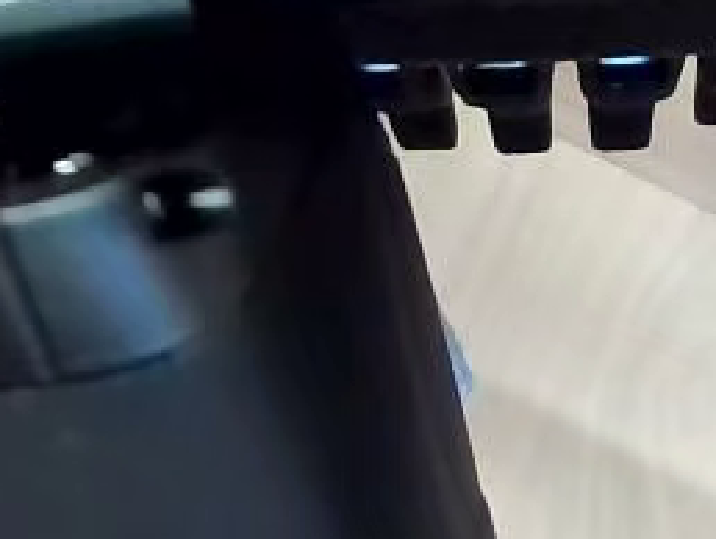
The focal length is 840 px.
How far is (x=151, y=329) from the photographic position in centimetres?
4.9

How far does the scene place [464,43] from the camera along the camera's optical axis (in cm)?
6.1

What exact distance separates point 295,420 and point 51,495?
0.014 metres

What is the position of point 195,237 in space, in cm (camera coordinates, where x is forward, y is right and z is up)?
(4.9, -0.9, 0.2)

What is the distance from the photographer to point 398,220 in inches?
2.45

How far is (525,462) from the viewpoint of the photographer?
328 mm

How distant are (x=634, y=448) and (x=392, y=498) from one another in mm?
302

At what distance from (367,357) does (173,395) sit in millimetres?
12

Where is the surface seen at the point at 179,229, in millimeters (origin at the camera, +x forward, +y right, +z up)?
(49, -9, 2)

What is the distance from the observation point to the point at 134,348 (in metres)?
0.049

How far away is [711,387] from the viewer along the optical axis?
343 mm

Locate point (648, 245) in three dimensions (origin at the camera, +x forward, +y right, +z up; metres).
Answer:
(0.367, 0.132, 0.011)

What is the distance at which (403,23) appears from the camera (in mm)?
58

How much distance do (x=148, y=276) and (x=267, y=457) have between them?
0.013m

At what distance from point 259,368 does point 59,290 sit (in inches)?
0.44

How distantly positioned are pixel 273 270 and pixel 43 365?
0.52 inches

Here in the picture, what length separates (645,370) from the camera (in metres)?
0.346

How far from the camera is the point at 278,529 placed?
54 mm
